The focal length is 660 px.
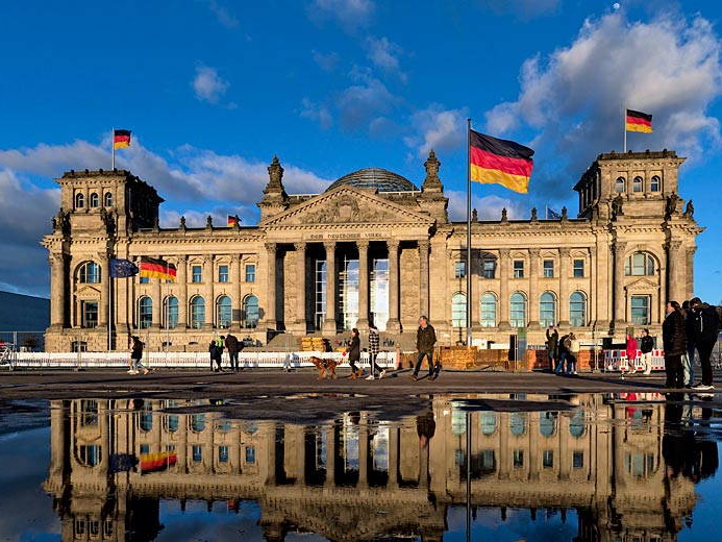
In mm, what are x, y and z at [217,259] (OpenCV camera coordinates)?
(-15628, -1302, 71915)

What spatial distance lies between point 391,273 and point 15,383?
43.5 m

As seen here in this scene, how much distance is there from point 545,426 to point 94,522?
6893 mm

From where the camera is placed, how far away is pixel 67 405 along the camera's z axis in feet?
45.7

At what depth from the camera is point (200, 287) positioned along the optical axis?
71828mm

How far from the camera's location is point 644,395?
624 inches

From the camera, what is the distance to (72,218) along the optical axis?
240ft

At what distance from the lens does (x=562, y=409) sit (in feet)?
41.4

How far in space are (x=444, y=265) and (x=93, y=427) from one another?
58.4 m

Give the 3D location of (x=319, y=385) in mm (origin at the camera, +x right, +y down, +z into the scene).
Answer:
(-1325, 3634, 20986)

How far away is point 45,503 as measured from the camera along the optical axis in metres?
5.56

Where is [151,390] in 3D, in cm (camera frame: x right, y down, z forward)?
(-594, 338, 1879)

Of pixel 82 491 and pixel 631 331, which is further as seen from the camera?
pixel 631 331

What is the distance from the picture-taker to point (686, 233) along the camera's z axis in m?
62.6

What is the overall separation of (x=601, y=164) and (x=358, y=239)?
2528 centimetres

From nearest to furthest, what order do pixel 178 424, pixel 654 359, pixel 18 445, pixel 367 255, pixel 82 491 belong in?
pixel 82 491, pixel 18 445, pixel 178 424, pixel 654 359, pixel 367 255

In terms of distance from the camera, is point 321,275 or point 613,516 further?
point 321,275

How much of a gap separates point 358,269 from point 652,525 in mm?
64479

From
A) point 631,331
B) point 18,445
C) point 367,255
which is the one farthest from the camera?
point 367,255

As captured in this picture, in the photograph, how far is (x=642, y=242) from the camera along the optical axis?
63.6 metres

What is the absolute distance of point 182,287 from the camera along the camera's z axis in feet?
236

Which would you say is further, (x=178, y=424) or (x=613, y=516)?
(x=178, y=424)

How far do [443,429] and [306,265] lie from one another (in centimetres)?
5957
